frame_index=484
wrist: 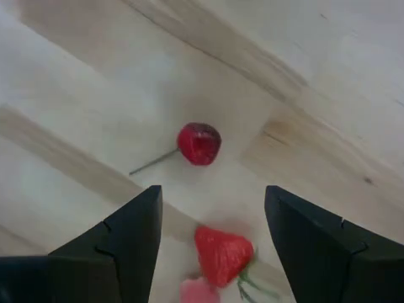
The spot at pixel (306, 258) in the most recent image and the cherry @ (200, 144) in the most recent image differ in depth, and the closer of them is the spot at pixel (306, 258) in the most recent image.
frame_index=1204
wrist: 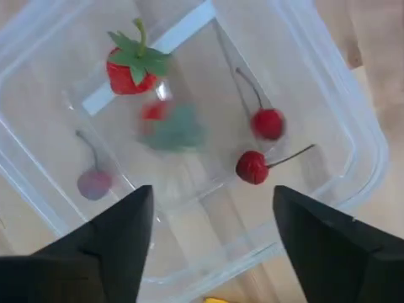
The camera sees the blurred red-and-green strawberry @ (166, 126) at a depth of 0.20 m.
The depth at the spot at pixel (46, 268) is 0.04 m.
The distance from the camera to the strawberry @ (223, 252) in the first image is 0.15 m.
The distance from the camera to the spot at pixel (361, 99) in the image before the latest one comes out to 0.15 m.
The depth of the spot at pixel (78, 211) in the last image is 0.22 m.
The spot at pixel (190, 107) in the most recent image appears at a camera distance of 0.20 m.
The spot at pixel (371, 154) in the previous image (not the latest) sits 0.15 m from the camera.
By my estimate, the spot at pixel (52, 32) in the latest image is 0.19 m from the camera.
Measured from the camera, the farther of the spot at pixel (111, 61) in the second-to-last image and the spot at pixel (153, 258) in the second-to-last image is the spot at pixel (111, 61) in the second-to-last image.
